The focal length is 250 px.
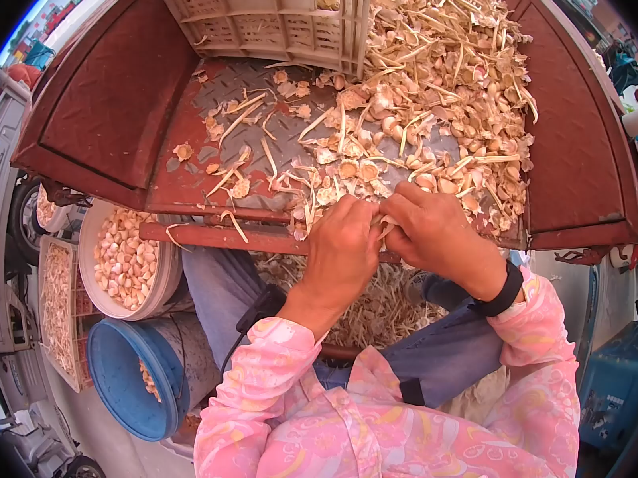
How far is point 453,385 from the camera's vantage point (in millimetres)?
276

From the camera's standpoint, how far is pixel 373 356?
0.37 m

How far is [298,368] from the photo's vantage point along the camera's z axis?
225 millimetres

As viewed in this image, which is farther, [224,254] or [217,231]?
[224,254]

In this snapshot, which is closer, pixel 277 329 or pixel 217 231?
pixel 277 329

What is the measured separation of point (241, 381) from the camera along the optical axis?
0.21 metres

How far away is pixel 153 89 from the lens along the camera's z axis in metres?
0.25

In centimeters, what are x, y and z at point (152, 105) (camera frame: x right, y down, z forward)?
(-24.9, -20.2, 26.1)

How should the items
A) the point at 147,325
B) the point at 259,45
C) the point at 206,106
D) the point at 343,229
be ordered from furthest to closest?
the point at 147,325, the point at 206,106, the point at 259,45, the point at 343,229

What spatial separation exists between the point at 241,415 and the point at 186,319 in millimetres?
485

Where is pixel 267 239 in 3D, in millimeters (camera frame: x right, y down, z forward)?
(-65, 1, 304)

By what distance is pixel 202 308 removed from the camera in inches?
14.16

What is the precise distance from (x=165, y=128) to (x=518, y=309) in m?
0.53

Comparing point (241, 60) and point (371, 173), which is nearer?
point (371, 173)

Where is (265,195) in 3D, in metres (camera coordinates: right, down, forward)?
(-0.068, -0.055, 0.305)

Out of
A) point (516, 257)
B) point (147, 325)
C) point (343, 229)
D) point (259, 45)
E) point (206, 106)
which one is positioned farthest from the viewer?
point (516, 257)

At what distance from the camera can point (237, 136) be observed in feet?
1.05

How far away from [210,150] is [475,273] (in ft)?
1.21

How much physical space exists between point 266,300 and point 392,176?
226mm

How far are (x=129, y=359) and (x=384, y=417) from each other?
26.10 inches

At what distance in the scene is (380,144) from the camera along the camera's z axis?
327mm

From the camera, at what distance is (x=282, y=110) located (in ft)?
1.08

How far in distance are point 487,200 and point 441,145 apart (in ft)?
0.37
